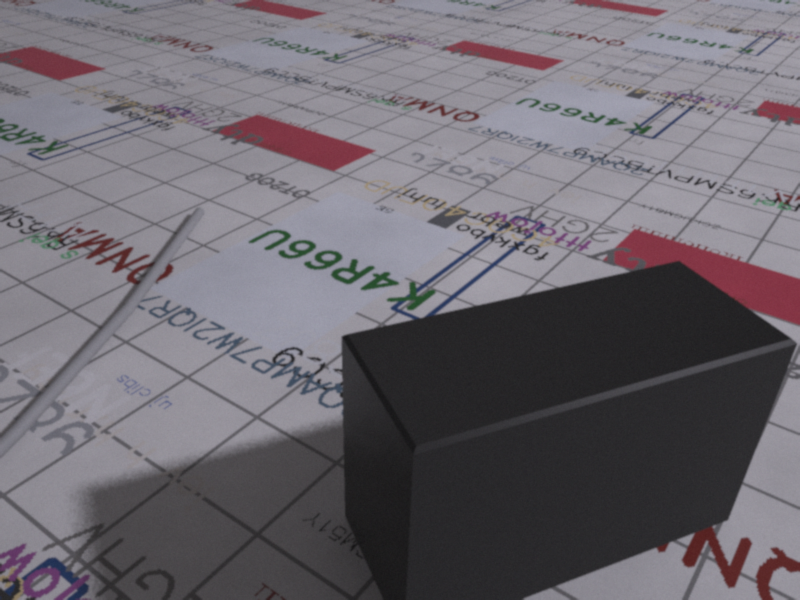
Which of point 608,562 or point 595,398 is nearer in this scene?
point 595,398

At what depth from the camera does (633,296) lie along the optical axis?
0.19m

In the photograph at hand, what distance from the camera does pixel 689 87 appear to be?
552 millimetres

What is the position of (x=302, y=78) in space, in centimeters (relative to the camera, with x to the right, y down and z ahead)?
(-7.1, -16.2, 54.6)

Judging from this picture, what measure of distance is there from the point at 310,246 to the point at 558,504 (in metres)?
0.20

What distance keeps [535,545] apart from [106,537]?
0.11 meters

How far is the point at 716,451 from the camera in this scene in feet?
0.61

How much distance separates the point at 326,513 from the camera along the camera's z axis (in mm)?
207

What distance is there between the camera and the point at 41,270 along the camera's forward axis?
0.31m

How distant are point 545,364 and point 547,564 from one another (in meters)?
0.05

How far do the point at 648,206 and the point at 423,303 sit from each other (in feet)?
0.49

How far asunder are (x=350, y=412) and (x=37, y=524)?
0.10 meters

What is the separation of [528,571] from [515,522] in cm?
2.1

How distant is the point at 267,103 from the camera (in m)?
0.50

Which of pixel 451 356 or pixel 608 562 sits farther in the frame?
pixel 608 562

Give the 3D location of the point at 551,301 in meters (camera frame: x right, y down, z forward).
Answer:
(0.038, 0.000, 0.185)

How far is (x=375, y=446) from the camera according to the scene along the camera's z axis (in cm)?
16.3

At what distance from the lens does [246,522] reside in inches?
8.02

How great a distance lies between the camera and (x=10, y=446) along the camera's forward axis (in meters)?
0.22

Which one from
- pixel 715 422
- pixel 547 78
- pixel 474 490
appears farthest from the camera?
pixel 547 78

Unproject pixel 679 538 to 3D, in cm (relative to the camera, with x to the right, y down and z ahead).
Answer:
(7.6, 6.4, 20.1)

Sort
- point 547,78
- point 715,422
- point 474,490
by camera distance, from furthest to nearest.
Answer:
point 547,78 → point 715,422 → point 474,490

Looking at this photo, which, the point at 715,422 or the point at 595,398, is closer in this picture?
the point at 595,398
